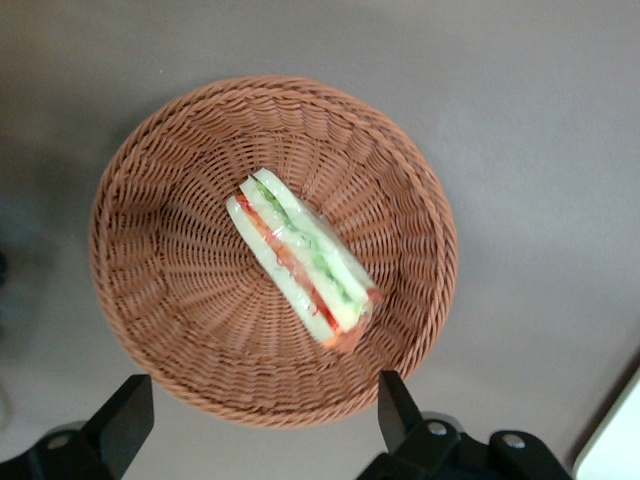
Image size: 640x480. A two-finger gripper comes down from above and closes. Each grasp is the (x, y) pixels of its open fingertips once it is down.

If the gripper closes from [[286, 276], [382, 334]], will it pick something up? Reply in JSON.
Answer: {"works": false, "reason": "slips"}

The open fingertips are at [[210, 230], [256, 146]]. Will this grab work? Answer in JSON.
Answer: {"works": false, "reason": "slips"}

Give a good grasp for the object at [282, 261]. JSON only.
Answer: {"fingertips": [[295, 319], [358, 255]]}

